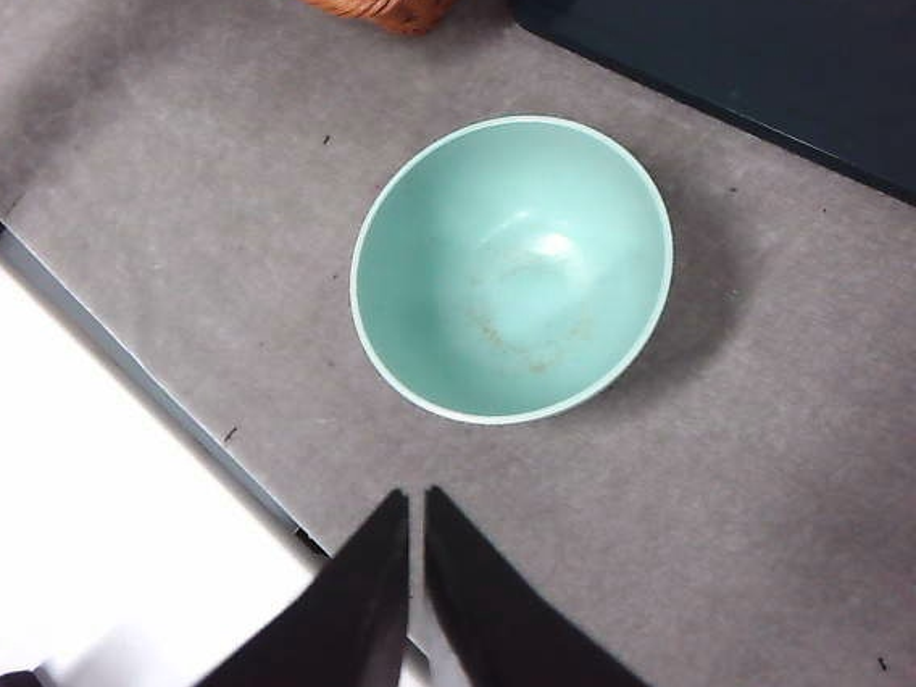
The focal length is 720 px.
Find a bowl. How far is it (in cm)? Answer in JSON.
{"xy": [513, 268], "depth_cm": 31.8}
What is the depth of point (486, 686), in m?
0.071
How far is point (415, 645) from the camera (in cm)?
29.4
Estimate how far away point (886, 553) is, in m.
0.249
